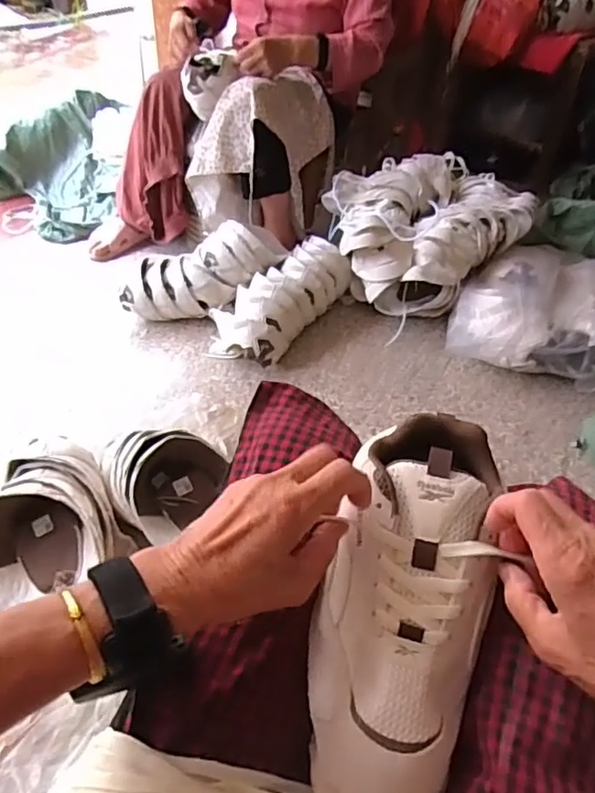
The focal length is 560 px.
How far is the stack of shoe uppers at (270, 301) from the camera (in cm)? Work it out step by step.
Edge pixels: (209, 355), (337, 248)
Actual size ≈ 37.7 cm
Size in the image = sqrt((337 - 209)^2 + (355 - 248)^2) = 167 px
Distance = focal length * actual size / size in the image = 560 * 37.7 / 167 = 126.4 cm
